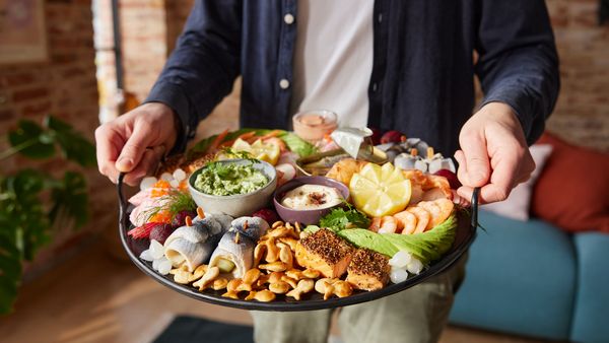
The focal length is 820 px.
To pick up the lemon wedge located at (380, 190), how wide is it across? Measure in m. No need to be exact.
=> 0.06
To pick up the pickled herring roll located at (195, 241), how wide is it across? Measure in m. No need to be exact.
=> 0.04
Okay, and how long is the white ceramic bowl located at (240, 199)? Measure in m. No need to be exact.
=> 0.10
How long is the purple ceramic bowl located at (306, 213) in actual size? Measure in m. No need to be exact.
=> 0.08
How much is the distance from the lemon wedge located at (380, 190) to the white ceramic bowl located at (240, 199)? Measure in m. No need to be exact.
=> 0.17
